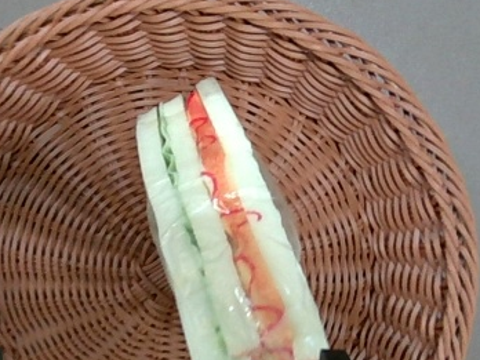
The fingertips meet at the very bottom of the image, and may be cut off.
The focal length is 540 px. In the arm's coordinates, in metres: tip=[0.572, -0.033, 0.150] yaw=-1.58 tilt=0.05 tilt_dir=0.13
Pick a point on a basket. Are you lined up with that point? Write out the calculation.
Basket: at (8, 180)
Going straight down, the gripper lands at: (172, 315)
Gap right in the picture ≈ -0.095 m
Gap up in the picture ≈ 0.042 m
Picture right, in the arm's axes = (cos(yaw), sin(yaw)) = (cos(-1.58), sin(-1.58)) = (-0.009, -1.000)
Picture up, in the arm's axes = (-sin(yaw), cos(yaw)) = (1.000, -0.009)
Move = gap right × picture right + gap up × picture up = -0.095 × (-0.009, -1.000) + 0.042 × (1.000, -0.009) = (0.043, 0.095) m
New position = tip + move = (0.572, -0.033) + (0.043, 0.095) = (0.615, 0.062) m
Length of the move = √(0.043² + 0.095²) = 0.104 m
Lined up (within 0.02 m)? 0.104 ≥ 0.02, so no
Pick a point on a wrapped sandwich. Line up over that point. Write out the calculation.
Wrapped sandwich: at (225, 262)
Going straight down, the gripper lands at: (172, 315)
Gap right in the picture ≈ 0.021 m
Gap up in the picture ≈ 0.018 m
Picture right, in the arm's axes = (cos(yaw), sin(yaw)) = (cos(-1.58), sin(-1.58)) = (-0.009, -1.000)
Picture up, in the arm's axes = (-sin(yaw), cos(yaw)) = (1.000, -0.009)
Move = gap right × picture right + gap up × picture up = 0.021 × (-0.009, -1.000) + 0.018 × (1.000, -0.009) = (0.018, -0.021) m
New position = tip + move = (0.572, -0.033) + (0.018, -0.021) = (0.590, -0.054) m
Length of the move = √(0.018² + (-0.021)²) = 0.028 m
Lined up before moving (within 0.02 m)? 0.028 ≥ 0.02, so no
